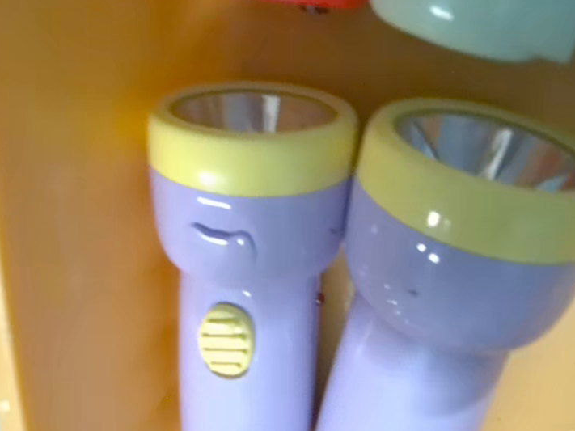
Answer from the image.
Query: Depth order question: does point column 396, row 285 come after point column 132, row 300 going away from the camera? Return a boolean.
Result: False
Query: need distance point column 396, row 285 to point column 478, row 382
Result: 2.7 cm
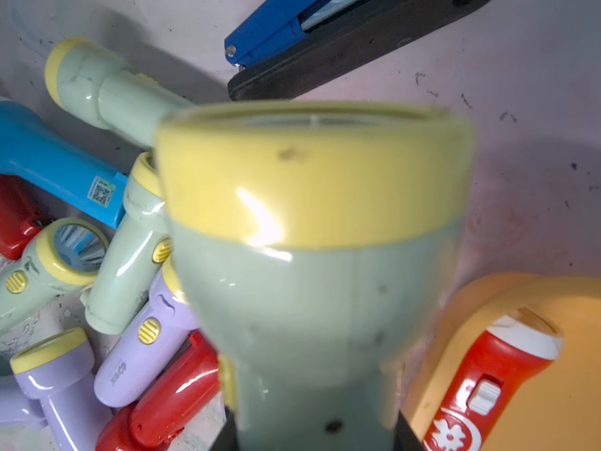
Query: Depth order question: does point column 98, row 270 come after point column 572, row 328 going away from the camera? Return a boolean.
Result: True
Query: need distance point column 89, row 301 to point column 61, row 301
Result: 7.7 cm
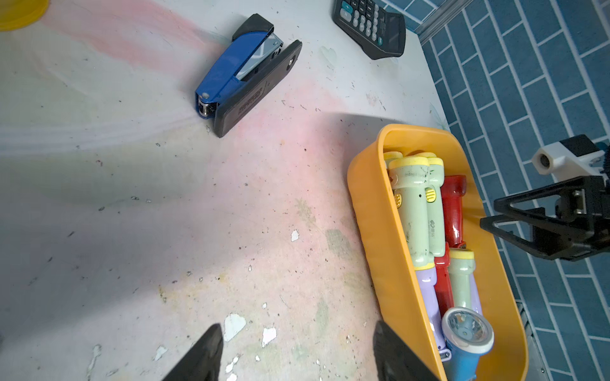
Query: Depth order question: does point column 146, row 320 come after point column 328, row 156 going away from the camera? Return a boolean.
Result: False
Query: need distance point column 253, row 201 to point column 197, row 152
Result: 6.8 cm
